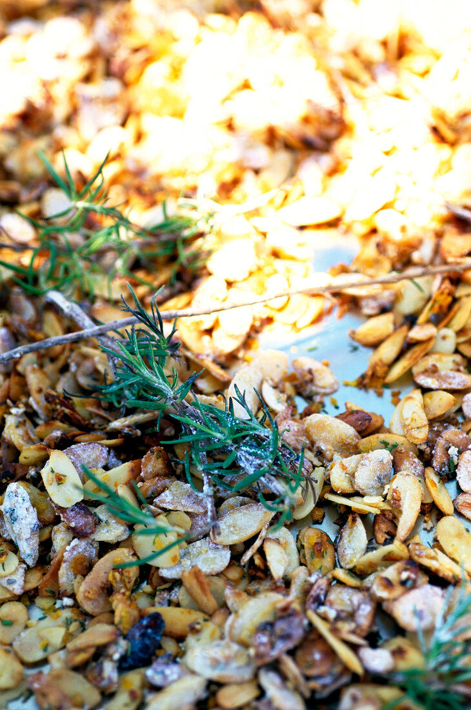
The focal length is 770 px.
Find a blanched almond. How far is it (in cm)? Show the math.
Location: (405, 502)
Edges: (404, 473), (405, 539)
Size in the image = sqrt((405 - 404)^2 + (539 - 473)^2) = 66 px
Physical size ≈ 1.9 cm
Depth = focal length * physical size / size in the image = 770 * 1.9 / 66 = 22.2 cm
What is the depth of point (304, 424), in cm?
25.0
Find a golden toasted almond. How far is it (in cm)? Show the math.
Location: (46, 636)
Edges: (16, 654), (79, 613)
Size in the image = sqrt((79 - 16)^2 + (654 - 613)^2) = 75 px
Physical size ≈ 2.1 cm
Depth = focal length * physical size / size in the image = 770 * 2.1 / 75 = 21.6 cm
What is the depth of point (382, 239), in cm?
29.5
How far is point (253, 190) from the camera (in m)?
0.312
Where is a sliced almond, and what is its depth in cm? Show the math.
Location: (336, 643)
Edges: (307, 610), (362, 674)
Size in the image = sqrt((362 - 307)^2 + (674 - 610)^2) = 84 px
Physical size ≈ 2.2 cm
Depth = focal length * physical size / size in the image = 770 * 2.2 / 84 = 20.2 cm
